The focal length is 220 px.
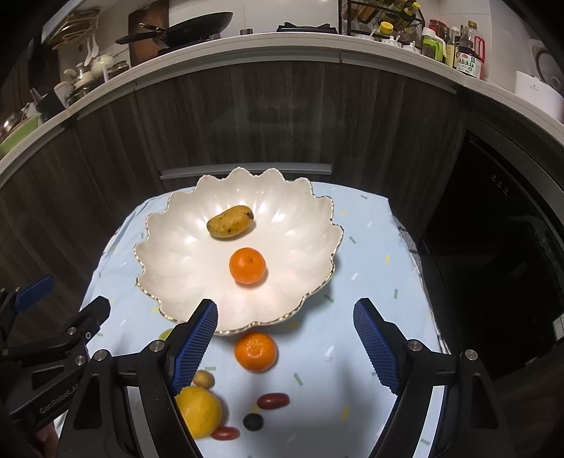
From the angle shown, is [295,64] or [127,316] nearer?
[127,316]

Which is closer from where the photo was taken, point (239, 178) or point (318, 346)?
point (318, 346)

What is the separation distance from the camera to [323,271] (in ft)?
0.788

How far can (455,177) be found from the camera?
494mm

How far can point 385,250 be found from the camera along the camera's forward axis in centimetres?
31.5

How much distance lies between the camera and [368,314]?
9.5 cm

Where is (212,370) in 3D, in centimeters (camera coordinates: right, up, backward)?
(-8.4, -14.7, -20.9)

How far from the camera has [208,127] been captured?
1.730 feet

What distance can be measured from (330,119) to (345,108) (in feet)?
0.176

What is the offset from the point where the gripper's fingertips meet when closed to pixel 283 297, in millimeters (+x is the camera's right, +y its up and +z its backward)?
(-3, -31, -134)

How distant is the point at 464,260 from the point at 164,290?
742 mm

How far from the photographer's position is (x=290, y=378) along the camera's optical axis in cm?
20.4

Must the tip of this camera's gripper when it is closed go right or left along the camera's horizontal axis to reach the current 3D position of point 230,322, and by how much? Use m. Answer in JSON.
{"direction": "left", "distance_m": 0.065}

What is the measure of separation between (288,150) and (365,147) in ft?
0.730

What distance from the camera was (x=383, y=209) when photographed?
0.369 meters

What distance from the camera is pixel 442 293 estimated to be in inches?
22.96

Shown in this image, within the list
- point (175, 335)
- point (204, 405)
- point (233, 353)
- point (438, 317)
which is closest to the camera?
point (175, 335)

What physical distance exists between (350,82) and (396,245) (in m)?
0.414

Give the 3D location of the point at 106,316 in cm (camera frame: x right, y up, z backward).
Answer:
(-13.2, -5.5, -11.3)

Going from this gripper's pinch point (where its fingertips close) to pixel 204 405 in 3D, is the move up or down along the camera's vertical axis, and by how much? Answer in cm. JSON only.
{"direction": "down", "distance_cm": 11.3}

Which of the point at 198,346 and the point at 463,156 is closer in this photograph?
the point at 198,346

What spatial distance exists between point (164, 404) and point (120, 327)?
0.933ft

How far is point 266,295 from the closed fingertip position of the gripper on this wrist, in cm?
14.8

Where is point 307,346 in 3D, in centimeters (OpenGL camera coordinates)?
(2.6, -12.0, -23.0)

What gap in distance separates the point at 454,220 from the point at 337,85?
0.528 m

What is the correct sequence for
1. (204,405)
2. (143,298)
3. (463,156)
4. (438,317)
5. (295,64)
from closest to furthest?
(204,405) → (143,298) → (295,64) → (463,156) → (438,317)

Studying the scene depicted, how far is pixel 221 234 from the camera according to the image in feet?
1.049
